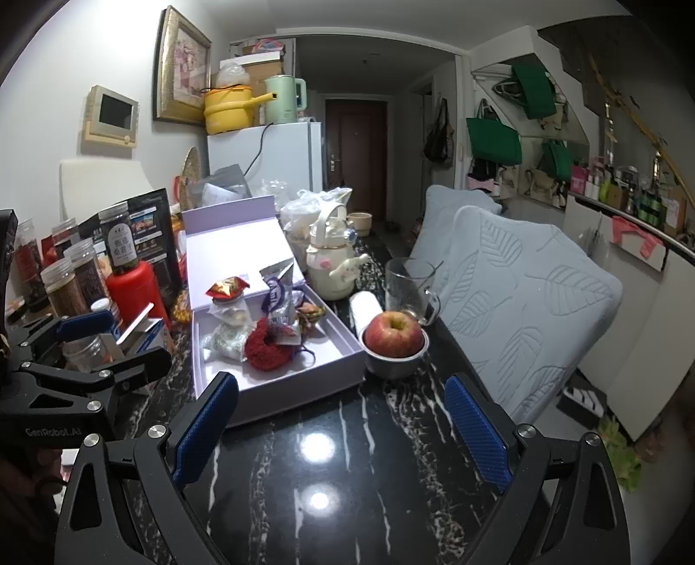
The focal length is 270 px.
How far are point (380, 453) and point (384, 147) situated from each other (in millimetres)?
4050

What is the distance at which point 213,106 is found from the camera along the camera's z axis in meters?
0.818

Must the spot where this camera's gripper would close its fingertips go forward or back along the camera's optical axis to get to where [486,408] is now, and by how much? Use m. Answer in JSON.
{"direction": "back", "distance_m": 0.043}

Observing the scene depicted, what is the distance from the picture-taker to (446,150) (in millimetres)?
1880

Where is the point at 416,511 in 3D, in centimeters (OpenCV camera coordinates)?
(7.4, 21.5, 19.7)

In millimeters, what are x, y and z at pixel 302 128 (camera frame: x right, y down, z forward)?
(-168, -714, 971)

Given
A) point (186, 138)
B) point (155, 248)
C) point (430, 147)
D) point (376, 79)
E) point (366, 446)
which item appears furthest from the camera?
point (376, 79)

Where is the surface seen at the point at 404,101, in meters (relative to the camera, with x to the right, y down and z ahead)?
(0.839, -2.619, 2.827)

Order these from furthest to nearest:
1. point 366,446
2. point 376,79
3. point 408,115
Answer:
point 408,115, point 376,79, point 366,446

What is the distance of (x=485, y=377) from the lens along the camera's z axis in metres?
0.442

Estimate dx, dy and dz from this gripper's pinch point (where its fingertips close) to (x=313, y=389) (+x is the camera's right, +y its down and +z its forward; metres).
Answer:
(-0.037, 0.081, 0.198)

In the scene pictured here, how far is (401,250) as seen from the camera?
2975 mm

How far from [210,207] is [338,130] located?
3.579 m

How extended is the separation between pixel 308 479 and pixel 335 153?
13.078ft

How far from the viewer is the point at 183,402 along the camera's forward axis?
1.035 feet

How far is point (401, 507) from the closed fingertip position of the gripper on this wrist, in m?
0.199

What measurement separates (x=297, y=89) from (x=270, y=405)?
1281 mm

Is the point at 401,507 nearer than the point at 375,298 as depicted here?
Yes

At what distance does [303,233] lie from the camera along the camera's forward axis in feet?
2.026

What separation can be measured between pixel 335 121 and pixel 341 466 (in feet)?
13.318

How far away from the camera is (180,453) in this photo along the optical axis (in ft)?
0.210

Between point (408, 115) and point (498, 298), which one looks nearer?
point (498, 298)

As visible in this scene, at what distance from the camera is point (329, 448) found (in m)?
0.272

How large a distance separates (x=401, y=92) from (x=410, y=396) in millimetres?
3847

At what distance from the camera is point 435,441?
0.272 metres

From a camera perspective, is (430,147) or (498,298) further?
(430,147)

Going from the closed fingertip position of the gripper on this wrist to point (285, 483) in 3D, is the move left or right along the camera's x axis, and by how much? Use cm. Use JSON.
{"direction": "left", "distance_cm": 6.1}
